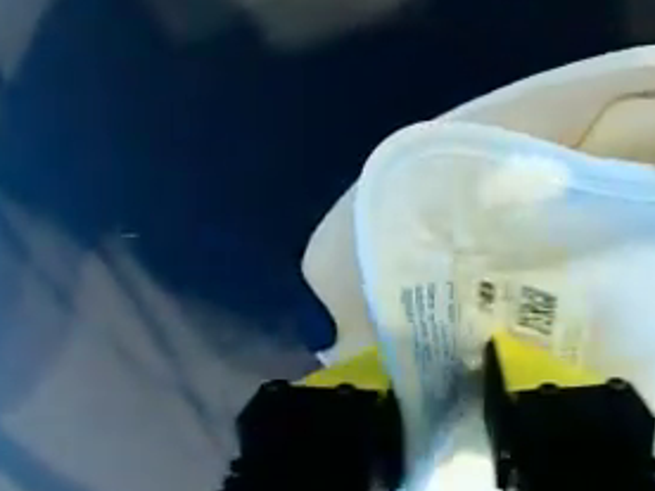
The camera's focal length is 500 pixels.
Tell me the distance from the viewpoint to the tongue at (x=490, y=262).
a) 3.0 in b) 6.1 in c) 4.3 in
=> c
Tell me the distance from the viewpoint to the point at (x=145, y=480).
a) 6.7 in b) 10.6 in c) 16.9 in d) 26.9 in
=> b
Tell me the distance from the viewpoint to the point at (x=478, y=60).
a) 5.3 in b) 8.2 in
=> a
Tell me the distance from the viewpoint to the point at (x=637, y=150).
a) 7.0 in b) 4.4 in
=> b
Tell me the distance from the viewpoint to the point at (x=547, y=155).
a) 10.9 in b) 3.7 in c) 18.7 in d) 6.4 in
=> b
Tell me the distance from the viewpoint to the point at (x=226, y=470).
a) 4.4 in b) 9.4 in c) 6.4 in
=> b
